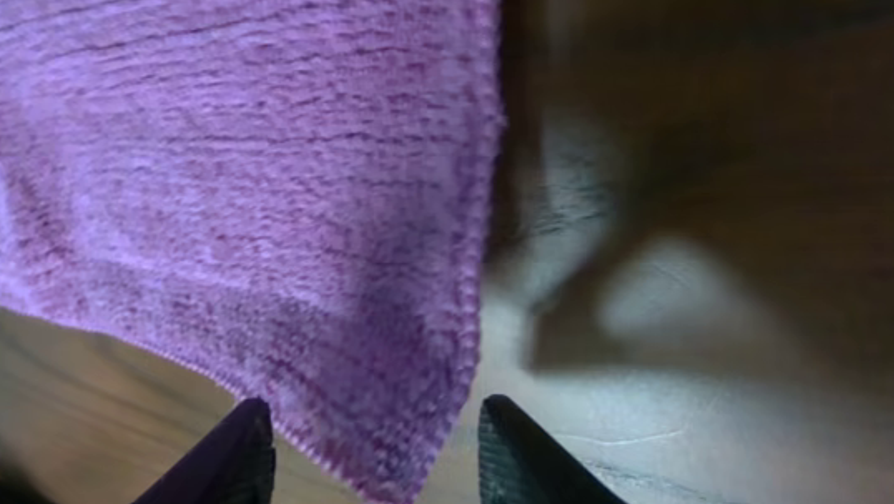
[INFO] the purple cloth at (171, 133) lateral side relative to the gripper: Left.
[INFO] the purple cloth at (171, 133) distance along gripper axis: 4.1 centimetres.
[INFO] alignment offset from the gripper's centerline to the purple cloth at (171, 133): Left 4.2 centimetres and up 4.4 centimetres.
